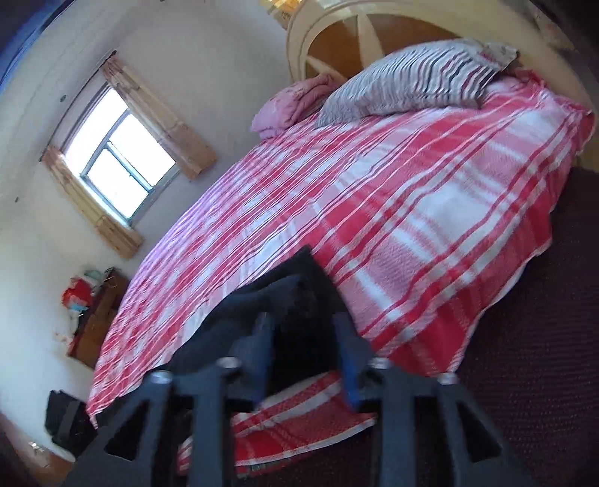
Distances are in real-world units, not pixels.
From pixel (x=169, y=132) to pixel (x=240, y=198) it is 190.6 cm.
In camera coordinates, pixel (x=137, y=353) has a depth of 46.4 cm.
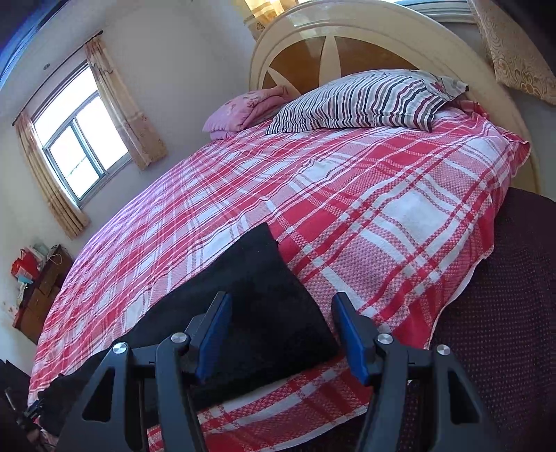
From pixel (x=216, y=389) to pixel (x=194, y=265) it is 17.5 cm.
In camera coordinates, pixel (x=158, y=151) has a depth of 184.3 cm.
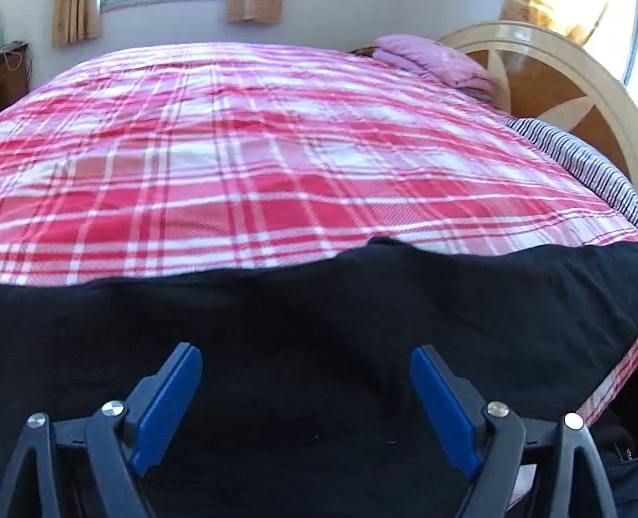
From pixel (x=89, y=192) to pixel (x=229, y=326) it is 16.7 cm.
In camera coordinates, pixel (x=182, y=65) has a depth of 52.8 cm.
